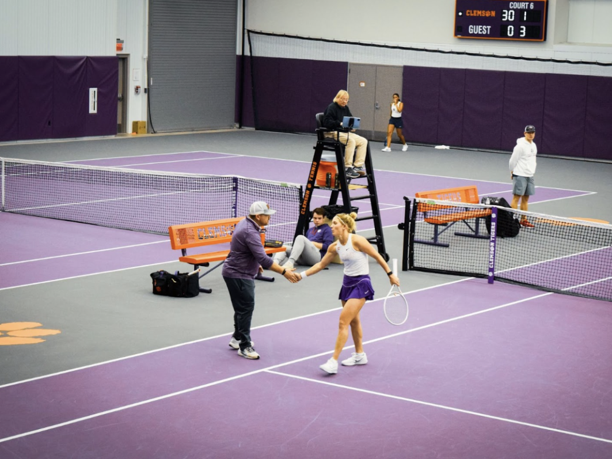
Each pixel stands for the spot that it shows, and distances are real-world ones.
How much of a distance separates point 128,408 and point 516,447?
3.66m

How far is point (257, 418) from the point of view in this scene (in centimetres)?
937

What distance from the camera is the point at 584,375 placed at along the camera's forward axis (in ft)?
35.9

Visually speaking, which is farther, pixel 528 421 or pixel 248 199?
pixel 248 199

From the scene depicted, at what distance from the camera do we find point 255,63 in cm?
4071

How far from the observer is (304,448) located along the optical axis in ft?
28.4

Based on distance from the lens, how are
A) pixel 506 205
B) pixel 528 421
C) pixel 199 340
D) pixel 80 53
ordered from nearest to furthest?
1. pixel 528 421
2. pixel 199 340
3. pixel 506 205
4. pixel 80 53

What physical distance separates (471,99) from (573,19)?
174 inches

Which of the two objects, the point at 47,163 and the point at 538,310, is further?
the point at 47,163

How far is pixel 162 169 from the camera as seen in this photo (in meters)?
28.0

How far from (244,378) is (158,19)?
2843cm

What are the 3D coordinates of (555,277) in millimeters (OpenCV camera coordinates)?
(4014, 779, 15978)

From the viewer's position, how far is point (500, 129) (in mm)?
35186

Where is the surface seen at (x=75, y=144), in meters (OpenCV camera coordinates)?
(-7.72, -2.85, 33.36)

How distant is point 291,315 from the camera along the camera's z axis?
43.3 ft

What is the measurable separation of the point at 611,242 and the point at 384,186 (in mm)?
8062

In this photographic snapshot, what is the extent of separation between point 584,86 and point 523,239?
51.9ft

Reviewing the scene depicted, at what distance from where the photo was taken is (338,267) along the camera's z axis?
16324 millimetres

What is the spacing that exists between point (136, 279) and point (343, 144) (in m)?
3.93

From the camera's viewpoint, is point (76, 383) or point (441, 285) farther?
point (441, 285)

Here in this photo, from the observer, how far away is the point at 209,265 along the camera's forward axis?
16.3 m

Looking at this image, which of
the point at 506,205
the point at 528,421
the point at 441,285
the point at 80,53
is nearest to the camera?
the point at 528,421

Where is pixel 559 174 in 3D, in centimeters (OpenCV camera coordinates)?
(759, -166, 2973)
